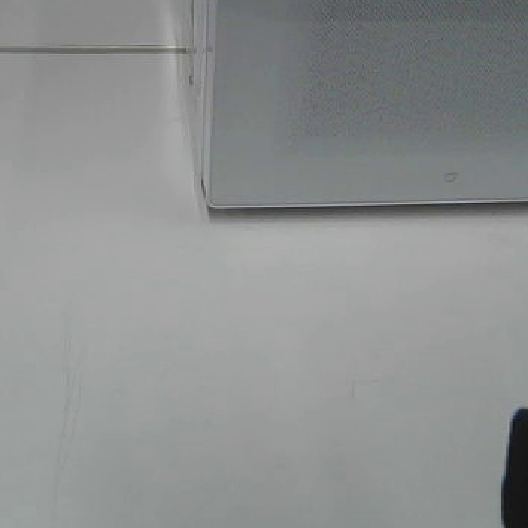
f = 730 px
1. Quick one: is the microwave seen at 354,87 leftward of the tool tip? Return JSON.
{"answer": false}
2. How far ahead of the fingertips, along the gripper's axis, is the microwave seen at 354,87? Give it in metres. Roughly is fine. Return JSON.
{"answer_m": 0.38}
